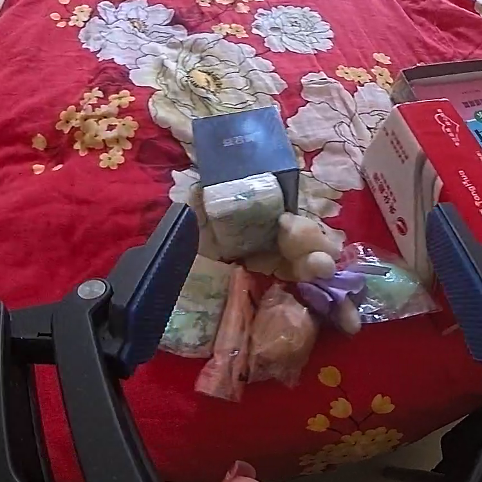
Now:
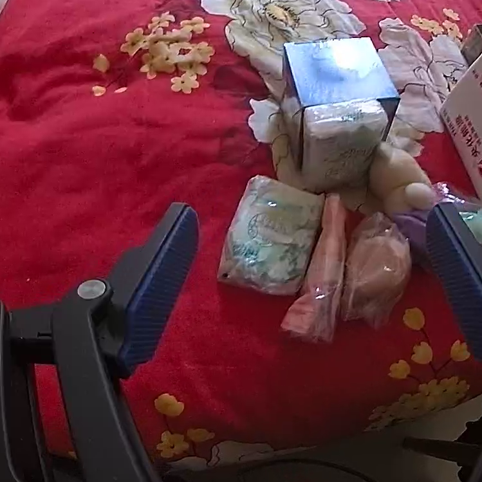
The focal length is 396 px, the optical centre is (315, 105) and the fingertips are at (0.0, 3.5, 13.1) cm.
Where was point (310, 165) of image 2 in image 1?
[218, 238]
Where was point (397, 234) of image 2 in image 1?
[295, 304]
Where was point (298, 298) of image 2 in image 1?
[207, 362]
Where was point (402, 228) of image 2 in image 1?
[303, 297]
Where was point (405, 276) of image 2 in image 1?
[306, 342]
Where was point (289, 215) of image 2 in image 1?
[201, 286]
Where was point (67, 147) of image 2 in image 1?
[12, 225]
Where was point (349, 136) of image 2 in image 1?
[244, 214]
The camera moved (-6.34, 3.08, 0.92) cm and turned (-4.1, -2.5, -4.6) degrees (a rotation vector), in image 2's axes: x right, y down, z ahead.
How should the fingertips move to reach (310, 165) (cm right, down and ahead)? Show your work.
In image 1: (218, 238)
Lens distortion: too large to triangulate
Estimated depth: about 27.3 cm
Right of the camera = (x - centre x) * depth / focal length = (310 - 315) * 27.3 / 396 = -0.3 cm
Down from the camera = (y - centre y) * depth / focal length = (165 - 105) * 27.3 / 396 = 4.1 cm
From the fingertips = (right, down, depth) - fingertips = (-0.3, 4.1, 27.3) - (0.0, 3.5, 13.1) = (-0.3, 0.6, 14.2) cm
Between the fingers? no
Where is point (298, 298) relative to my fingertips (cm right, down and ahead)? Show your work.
In image 1: (207, 362)
Lens distortion: too large to triangulate
Estimated depth: about 22.1 cm
Right of the camera: about -1.0 cm
Down from the camera: about 11.8 cm
From the fingertips = (right, down, depth) - fingertips = (-1.0, 11.8, 22.1) - (0.0, 3.5, 13.1) = (-1.0, 8.3, 9.0) cm
Between the fingers? no
